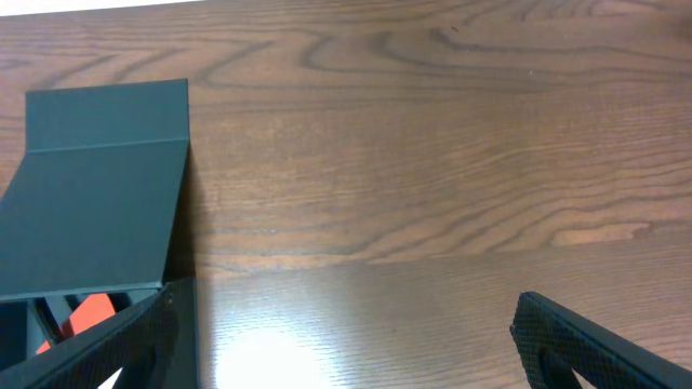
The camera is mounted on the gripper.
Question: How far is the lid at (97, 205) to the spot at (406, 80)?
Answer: 0.386m

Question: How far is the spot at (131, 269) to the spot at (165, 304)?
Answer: 0.302m

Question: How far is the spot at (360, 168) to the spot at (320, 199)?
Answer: 0.062m

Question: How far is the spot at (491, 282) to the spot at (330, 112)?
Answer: 0.282m

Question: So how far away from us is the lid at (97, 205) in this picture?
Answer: 0.383m

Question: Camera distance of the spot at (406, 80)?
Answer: 0.439m

